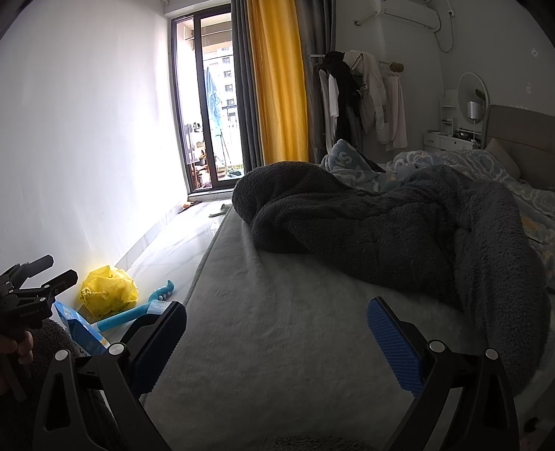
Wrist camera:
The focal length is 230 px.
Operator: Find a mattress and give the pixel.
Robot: column 277, row 318
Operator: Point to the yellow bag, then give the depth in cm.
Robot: column 108, row 287, 85.5 cm
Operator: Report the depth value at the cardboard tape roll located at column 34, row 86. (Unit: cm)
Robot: not visible
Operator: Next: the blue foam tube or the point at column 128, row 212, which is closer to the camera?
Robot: the blue foam tube
